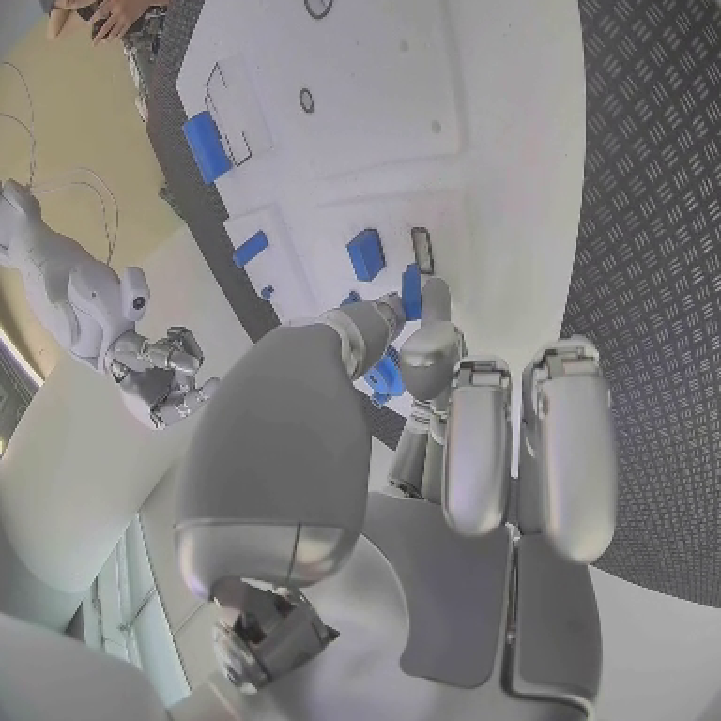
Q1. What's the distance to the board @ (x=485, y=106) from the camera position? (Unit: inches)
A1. 2.8 inches

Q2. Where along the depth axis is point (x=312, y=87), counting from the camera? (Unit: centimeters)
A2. 10.9 centimeters

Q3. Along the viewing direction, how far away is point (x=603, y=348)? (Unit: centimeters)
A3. 9.7 centimeters

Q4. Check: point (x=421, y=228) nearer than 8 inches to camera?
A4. yes

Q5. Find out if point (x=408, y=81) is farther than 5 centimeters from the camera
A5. yes

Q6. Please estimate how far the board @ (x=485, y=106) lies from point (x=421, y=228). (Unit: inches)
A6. 2.3 inches

